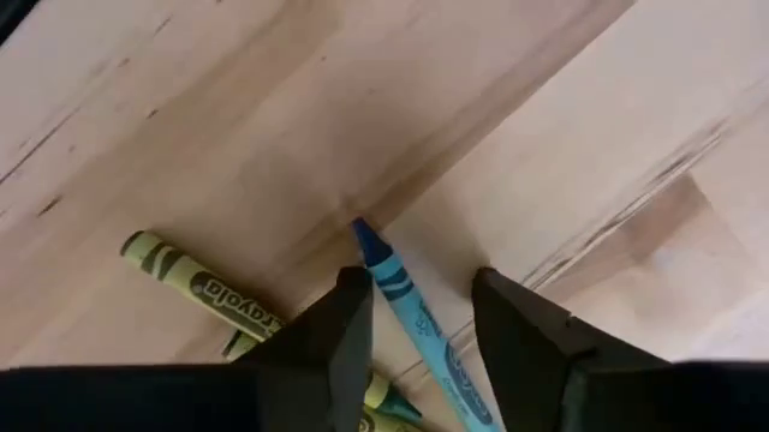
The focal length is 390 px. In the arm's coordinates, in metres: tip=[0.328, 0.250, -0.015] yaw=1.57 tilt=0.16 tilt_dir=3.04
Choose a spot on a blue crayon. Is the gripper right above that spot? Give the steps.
Blue crayon: pixel (415, 316)
Where the gripper would land: (429, 282)
Gap right in the image ≈ -0.004 m
Gap up in the image ≈ -0.006 m
Image right, in the arm's axes = (cos(yaw), sin(yaw)) = (cos(1.57), sin(1.57)) = (0.001, 1.000)
Image up, in the arm's axes = (-sin(yaw), cos(yaw)) = (-1.000, 0.001)
Move = gap right × image right + gap up × image up = -0.004 × (0.001, 1.000) + (-0.006) × (-1.000, 0.001) = (0.006, -0.004) m
Target = tip + move = (0.328, 0.250) + (0.006, -0.004) = (0.334, 0.246) m
Distance to move = √(0.006² + (-0.004)²) = 0.007 m
Lined up (within 0.02 m)? 0.007 < 0.02, so yes
